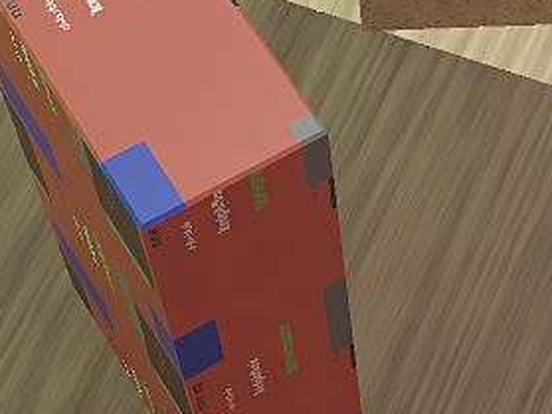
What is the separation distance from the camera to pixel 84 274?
533mm

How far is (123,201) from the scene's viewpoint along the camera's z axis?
39.6 centimetres

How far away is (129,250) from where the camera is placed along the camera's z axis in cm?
42.3

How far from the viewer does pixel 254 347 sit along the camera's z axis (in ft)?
1.488

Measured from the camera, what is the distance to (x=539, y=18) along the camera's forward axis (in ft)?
1.984

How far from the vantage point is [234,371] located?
1.501ft

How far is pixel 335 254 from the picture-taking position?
44.0 cm

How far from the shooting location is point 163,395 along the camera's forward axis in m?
0.504

